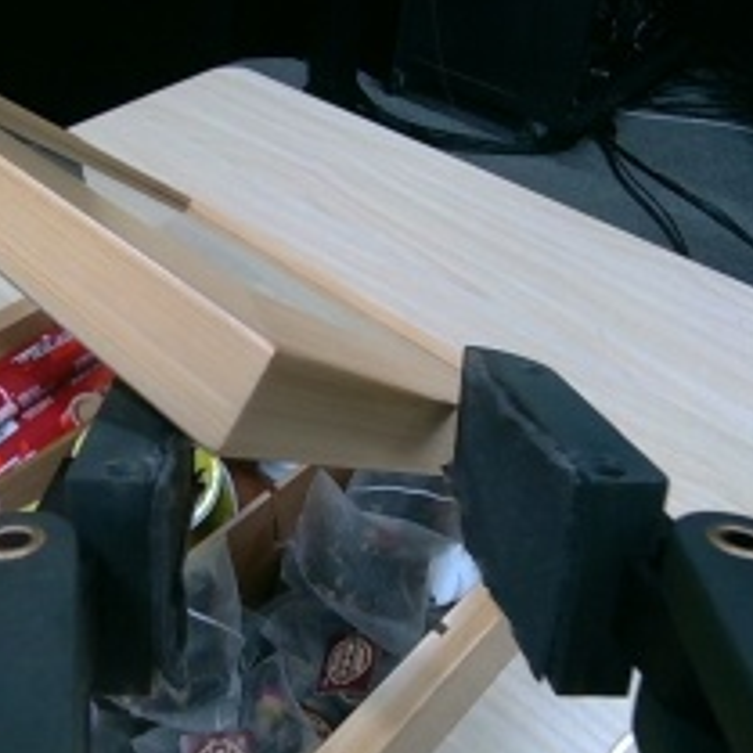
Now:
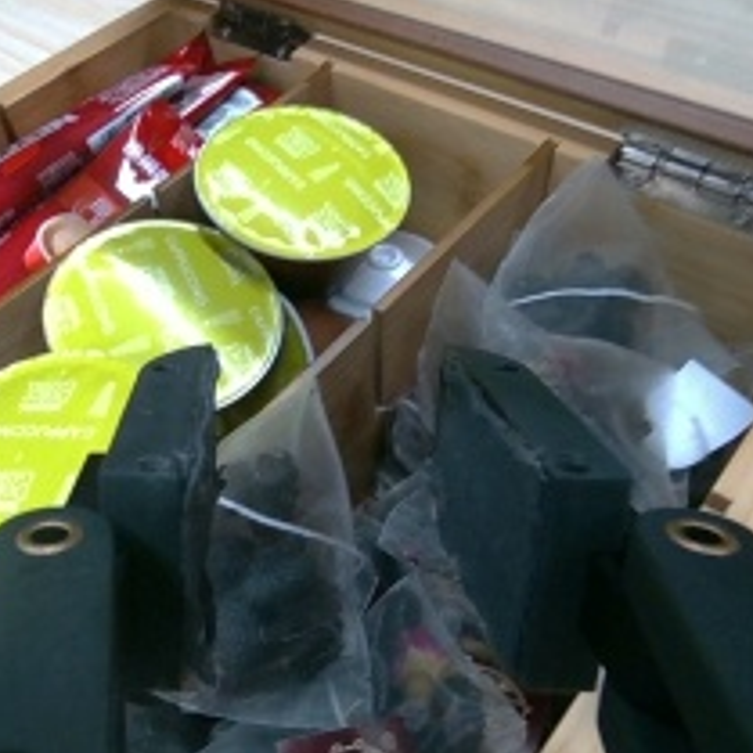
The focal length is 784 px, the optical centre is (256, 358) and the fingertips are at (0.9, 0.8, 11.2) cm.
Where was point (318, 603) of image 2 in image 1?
[217, 662]
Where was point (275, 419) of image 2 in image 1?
[206, 549]
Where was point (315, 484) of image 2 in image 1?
[223, 592]
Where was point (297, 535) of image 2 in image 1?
[208, 623]
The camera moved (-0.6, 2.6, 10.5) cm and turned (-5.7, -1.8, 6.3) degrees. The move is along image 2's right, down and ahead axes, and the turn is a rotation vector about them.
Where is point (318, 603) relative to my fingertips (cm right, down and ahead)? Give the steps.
In image 1: (217, 662)
Lens distortion: small
With the camera's turn undone = (217, 662) rotated by (5.7, 1.8, -6.3) degrees = (271, 576)
Parallax in x = 271 - 318 = -47 px
Pixels from centre = 271 - 256 = 15 px
Depth = (focal length · move right - pixels from centre · move ahead) / parallax = (784 · (-0.6) - 15 · 10.5) / (-47) = (-470.4 - 157.5) / (-47) = -627.9 / (-47) = 13.4 cm
Right of the camera = (x - centre x) · depth / focal length = (318 - 256) · 13.4 / 784 = 1.1 cm
Down from the camera = (y - centre y) · depth / focal length = (603 - 358) · 13.4 / 784 = 4.2 cm
Offset = (right, down, depth) - fingertips = (1.1, 4.2, 13.4) - (0.9, 0.8, 11.2) = (0.2, 3.4, 2.2) cm
Between the fingers? no
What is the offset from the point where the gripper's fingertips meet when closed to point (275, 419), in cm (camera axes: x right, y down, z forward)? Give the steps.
In image 1: (206, 549)
Lens distortion: too large to triangulate
Depth ≈ 13.4 cm
Right of the camera = (x - centre x) · depth / focal length = (275 - 256) · 13.4 / 784 = 0.3 cm
Down from the camera = (y - centre y) · depth / focal length = (419 - 358) · 13.4 / 784 = 1.0 cm
Offset = (right, down, depth) - fingertips = (0.3, 1.0, 13.4) - (0.9, 0.8, 11.2) = (-0.6, 0.2, 2.2) cm
Between the fingers? no
